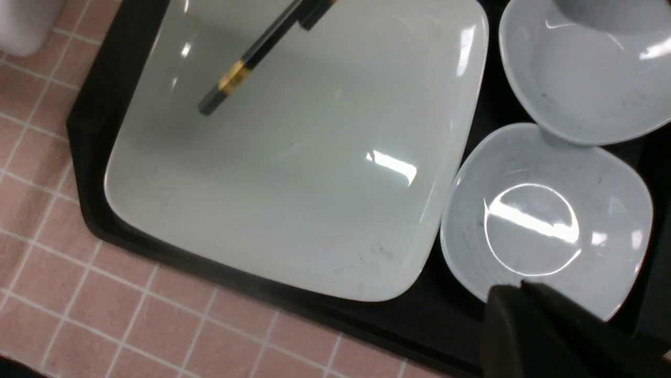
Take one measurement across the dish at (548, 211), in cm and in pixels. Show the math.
True size ≈ 13.3 cm
Opposite edges: (450, 192), (642, 259)
Size in pixels = √((642 − 450)² + (259 − 192)²) = 203 px
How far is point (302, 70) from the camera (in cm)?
36.6
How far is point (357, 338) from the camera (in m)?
0.344
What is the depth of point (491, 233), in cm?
34.4
